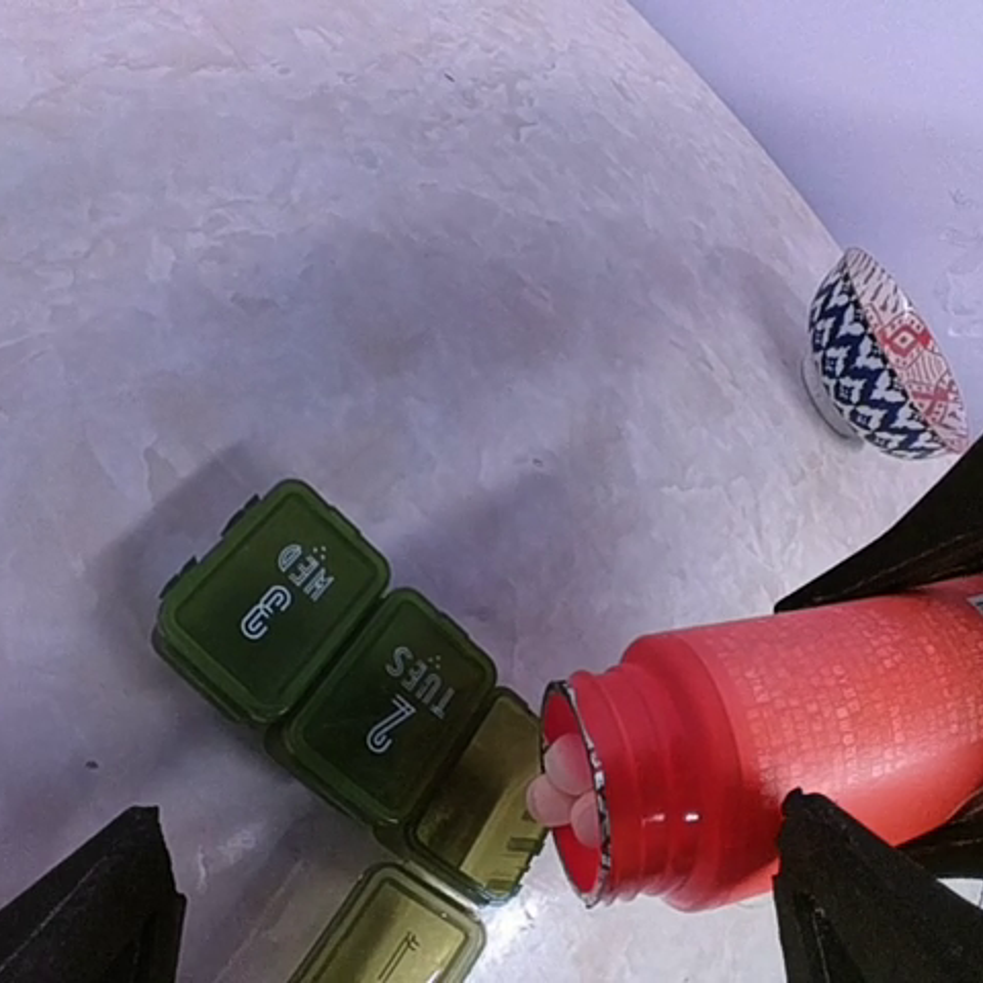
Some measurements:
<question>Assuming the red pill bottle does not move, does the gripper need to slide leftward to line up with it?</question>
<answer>No.</answer>
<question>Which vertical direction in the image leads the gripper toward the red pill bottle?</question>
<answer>Up.</answer>
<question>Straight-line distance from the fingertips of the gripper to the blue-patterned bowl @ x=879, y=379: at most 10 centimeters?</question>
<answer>No.</answer>
